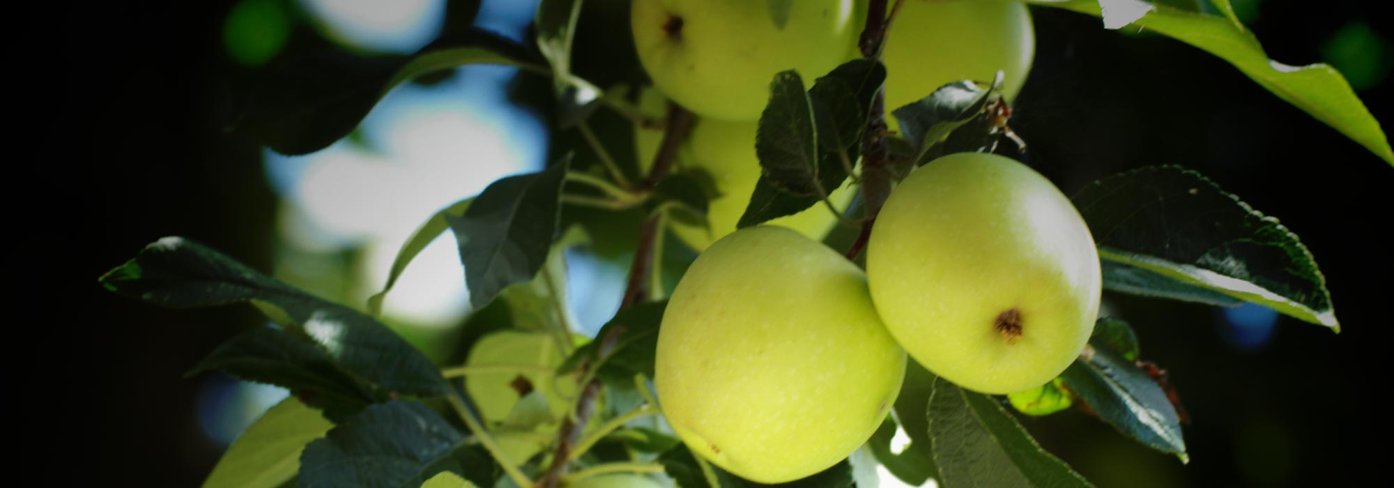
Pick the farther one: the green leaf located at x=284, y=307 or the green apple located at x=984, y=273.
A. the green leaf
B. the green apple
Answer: A
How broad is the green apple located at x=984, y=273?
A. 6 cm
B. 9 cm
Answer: A
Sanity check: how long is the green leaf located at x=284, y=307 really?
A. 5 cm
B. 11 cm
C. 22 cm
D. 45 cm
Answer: B
